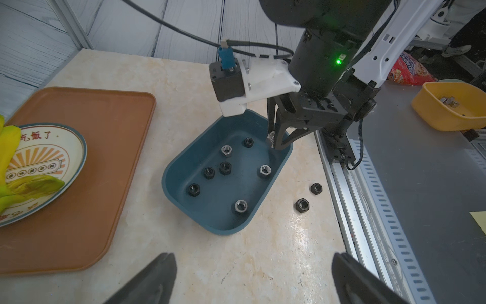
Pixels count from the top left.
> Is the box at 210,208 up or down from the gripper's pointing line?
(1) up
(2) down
2
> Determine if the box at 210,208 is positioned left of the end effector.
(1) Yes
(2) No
1
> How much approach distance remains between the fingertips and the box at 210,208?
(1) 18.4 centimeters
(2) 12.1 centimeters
1
